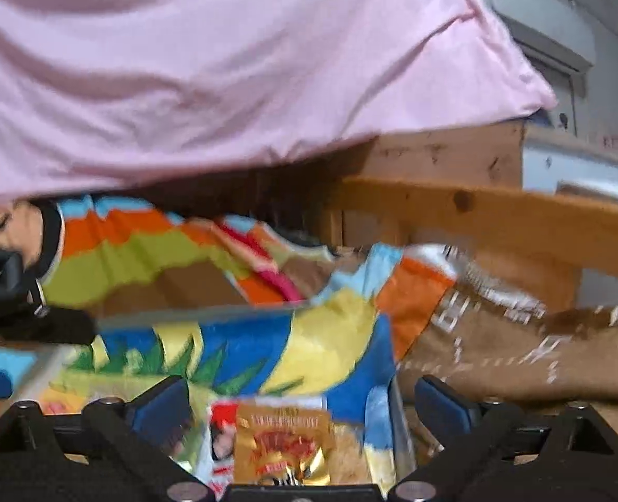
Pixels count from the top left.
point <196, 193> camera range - 706 mm.
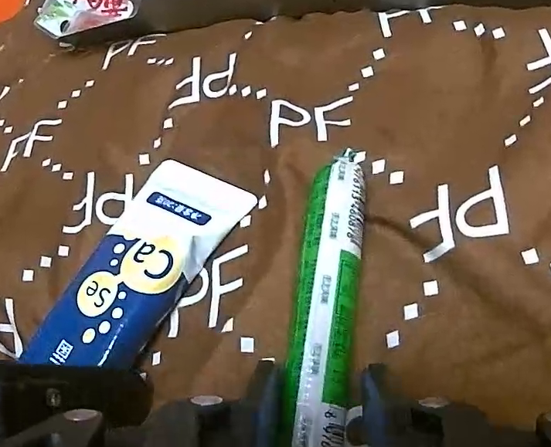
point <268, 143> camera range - 211 mm.
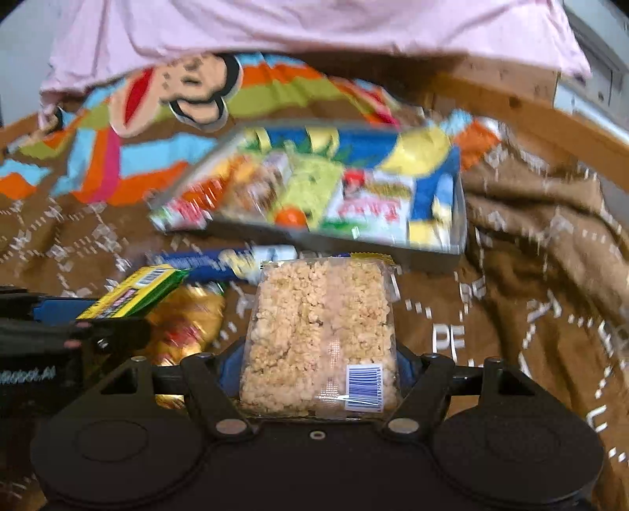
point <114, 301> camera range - 143 mm.
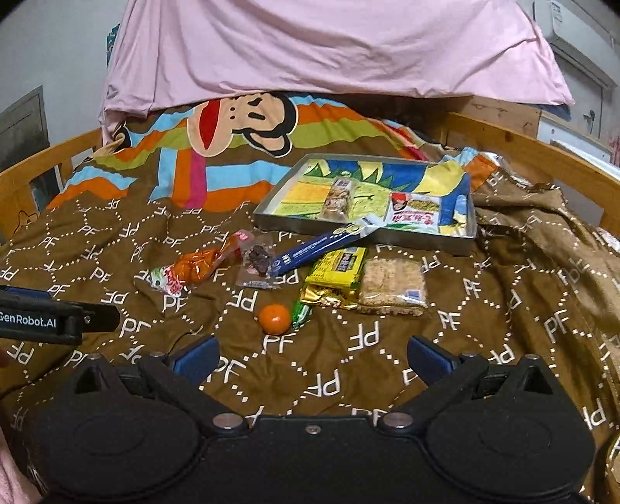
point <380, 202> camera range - 507 mm.
